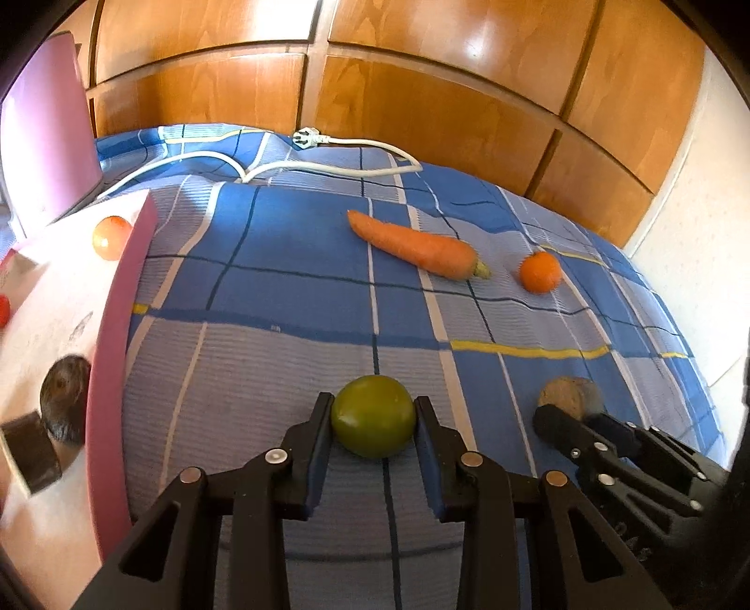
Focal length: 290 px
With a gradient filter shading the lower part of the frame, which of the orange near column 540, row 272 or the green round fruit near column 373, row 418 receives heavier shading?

the green round fruit

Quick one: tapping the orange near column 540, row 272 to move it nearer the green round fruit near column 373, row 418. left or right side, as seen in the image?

right

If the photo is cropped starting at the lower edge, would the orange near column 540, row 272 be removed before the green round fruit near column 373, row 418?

no

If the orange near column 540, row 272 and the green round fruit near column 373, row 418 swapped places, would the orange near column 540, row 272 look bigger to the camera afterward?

yes

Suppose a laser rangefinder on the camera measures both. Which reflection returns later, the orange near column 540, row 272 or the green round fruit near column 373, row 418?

the orange

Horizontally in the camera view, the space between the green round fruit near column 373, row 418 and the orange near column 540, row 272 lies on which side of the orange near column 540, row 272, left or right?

left

